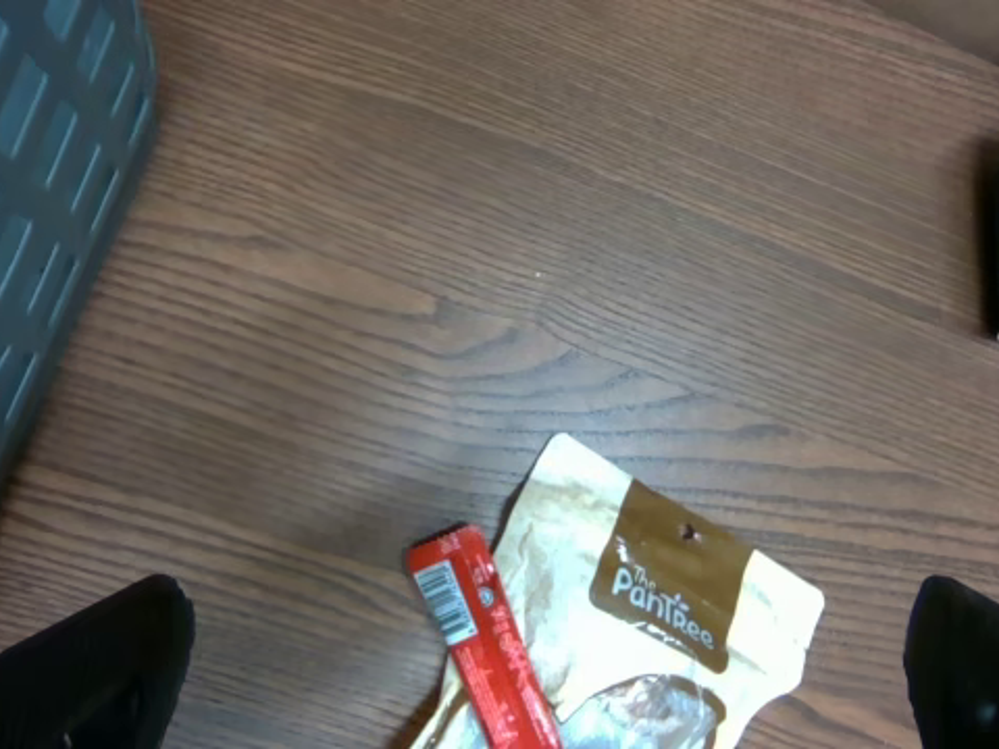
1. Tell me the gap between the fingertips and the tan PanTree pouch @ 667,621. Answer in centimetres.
21.7 centimetres
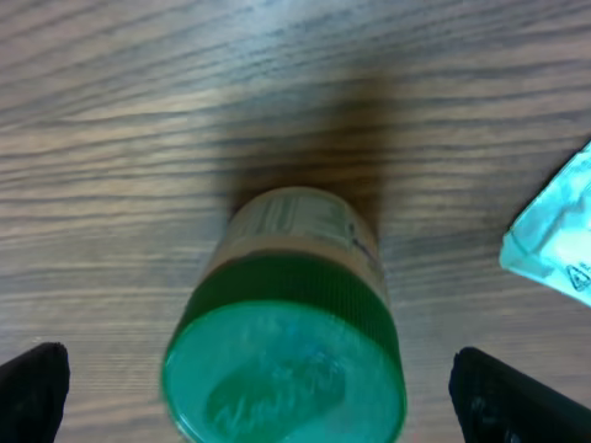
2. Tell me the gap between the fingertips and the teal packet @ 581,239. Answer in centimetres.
13.7 centimetres
